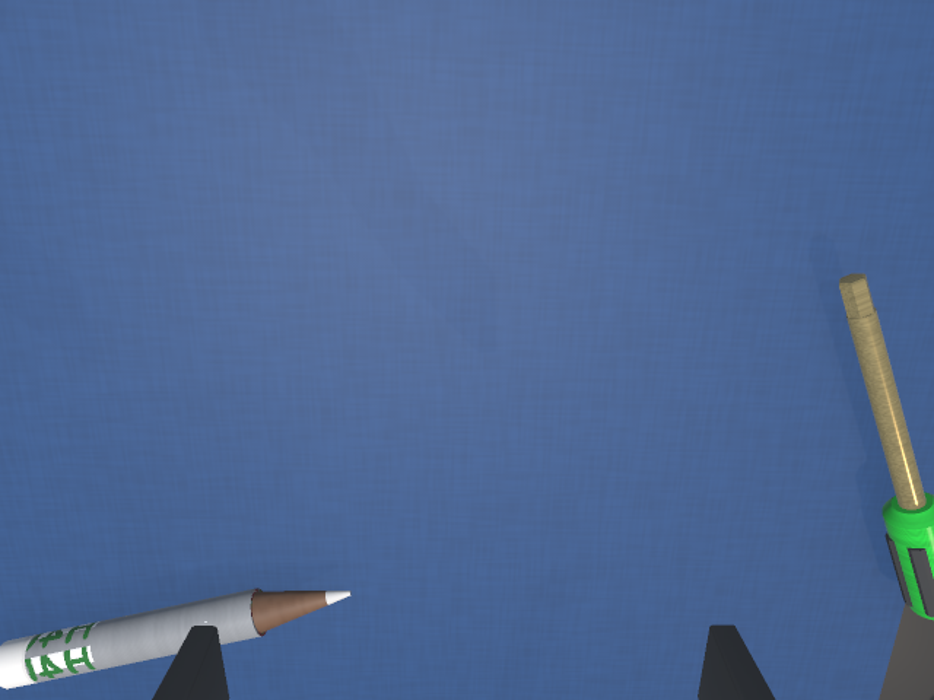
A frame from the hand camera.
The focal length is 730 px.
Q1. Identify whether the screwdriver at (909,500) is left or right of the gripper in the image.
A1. Right!

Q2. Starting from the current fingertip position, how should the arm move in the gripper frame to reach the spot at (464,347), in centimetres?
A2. 0.0 cm to the right, 4.0 cm up and 7.2 cm forward in the hand's frame.

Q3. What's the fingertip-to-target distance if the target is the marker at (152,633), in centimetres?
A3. Estimated at 11.4 cm.

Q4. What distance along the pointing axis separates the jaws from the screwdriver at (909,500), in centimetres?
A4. Still 6.0 cm.

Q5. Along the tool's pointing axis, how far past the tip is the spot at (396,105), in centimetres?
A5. 7.5 cm or so.

